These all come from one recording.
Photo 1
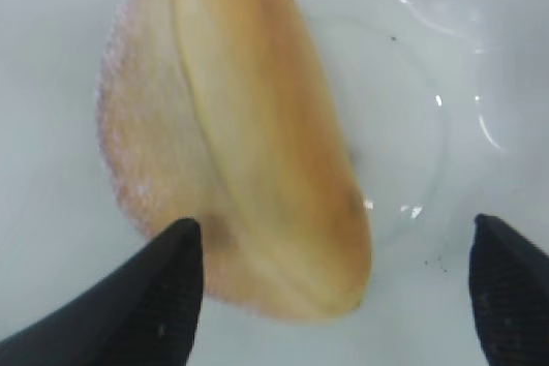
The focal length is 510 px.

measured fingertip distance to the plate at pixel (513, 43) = 11 cm
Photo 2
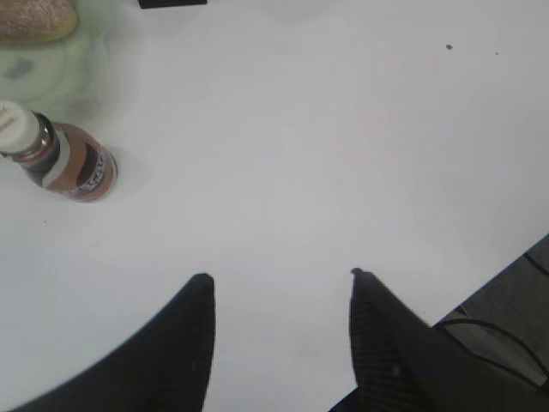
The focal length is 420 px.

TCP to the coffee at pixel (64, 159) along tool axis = 20 cm
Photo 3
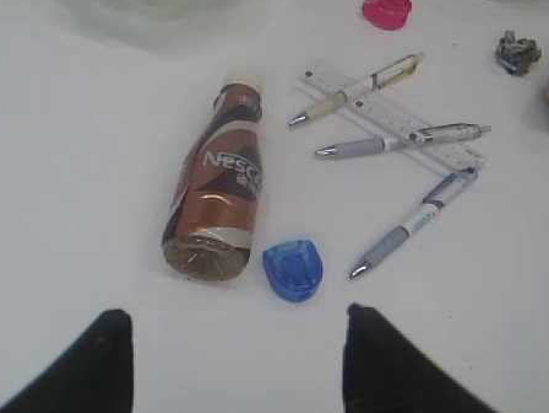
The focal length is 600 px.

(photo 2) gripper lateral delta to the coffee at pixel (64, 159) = 16 cm to the left
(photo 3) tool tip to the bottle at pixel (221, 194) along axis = 26 cm
